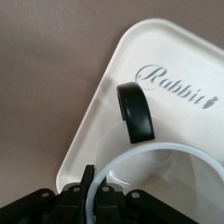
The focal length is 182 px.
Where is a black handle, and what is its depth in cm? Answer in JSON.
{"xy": [136, 112], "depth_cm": 11.6}
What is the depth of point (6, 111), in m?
0.200
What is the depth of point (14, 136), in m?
0.206
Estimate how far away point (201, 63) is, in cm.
17.8
